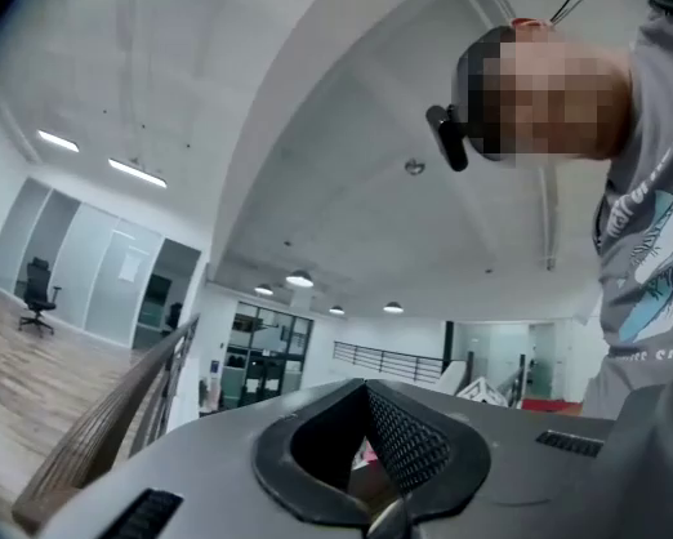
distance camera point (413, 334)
23.1 feet.

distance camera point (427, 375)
19.5 feet.

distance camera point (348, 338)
31.3 feet.

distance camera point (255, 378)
26.2 feet.

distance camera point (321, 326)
33.3 feet.

